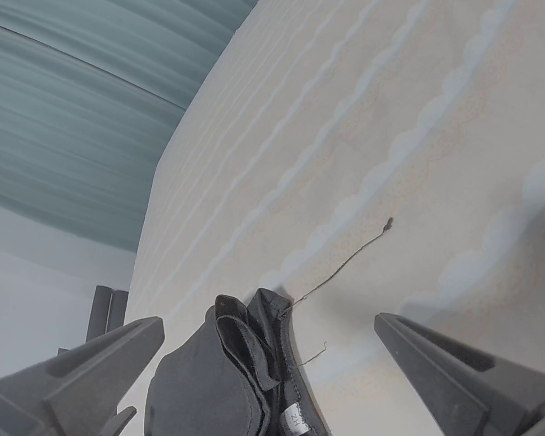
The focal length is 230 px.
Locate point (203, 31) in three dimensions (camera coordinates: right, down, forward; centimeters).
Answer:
(-40.1, -109.8, 109.9)

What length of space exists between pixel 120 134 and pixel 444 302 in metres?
1.853

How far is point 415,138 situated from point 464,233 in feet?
0.214

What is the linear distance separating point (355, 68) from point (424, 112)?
9.5 centimetres

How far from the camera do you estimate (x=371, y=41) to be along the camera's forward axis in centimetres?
17.6

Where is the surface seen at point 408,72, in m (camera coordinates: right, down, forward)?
(0.101, -0.105, 0.139)

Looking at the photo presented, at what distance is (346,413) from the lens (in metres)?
0.106

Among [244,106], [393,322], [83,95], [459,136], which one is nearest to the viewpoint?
[393,322]

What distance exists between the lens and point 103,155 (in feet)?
4.803

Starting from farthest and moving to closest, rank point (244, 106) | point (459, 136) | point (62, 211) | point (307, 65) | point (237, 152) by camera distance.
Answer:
point (62, 211) > point (244, 106) > point (237, 152) > point (307, 65) > point (459, 136)

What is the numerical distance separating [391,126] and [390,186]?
1.76 inches

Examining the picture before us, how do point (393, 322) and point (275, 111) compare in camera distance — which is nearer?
point (393, 322)

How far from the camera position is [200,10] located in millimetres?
1008

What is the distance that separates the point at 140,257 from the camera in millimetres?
763

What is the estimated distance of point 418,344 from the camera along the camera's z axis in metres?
0.065

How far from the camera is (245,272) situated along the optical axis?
22.4 cm

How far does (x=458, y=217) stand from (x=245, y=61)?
592 mm

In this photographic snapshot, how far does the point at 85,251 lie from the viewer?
6.125ft

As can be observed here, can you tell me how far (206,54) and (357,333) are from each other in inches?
62.17

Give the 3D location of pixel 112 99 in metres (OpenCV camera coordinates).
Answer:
(-1.046, -0.766, 1.216)

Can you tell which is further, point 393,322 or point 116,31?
point 116,31

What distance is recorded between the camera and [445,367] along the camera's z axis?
51mm

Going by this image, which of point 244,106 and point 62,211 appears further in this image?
point 62,211
